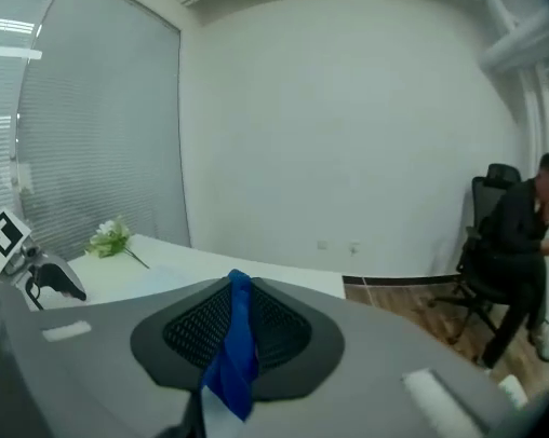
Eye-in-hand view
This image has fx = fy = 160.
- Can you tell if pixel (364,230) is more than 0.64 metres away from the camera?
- yes
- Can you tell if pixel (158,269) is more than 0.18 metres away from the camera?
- yes
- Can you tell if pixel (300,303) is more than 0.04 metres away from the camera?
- yes
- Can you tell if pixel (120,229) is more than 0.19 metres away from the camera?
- yes
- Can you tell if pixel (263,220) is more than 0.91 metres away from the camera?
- yes
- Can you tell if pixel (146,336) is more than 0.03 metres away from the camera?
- yes
